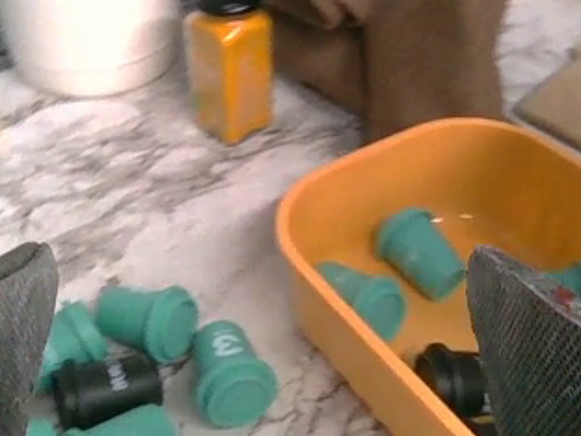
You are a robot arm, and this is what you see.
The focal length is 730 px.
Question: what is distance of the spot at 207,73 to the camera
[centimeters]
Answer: 45.9 centimeters.

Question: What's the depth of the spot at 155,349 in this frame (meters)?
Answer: 0.341 meters.

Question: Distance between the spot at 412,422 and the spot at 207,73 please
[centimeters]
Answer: 26.0 centimeters.

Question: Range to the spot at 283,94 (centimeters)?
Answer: 53.4 centimeters.

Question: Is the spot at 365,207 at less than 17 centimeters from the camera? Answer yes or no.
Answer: No.

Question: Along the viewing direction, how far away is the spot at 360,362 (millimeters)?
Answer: 313 millimeters.

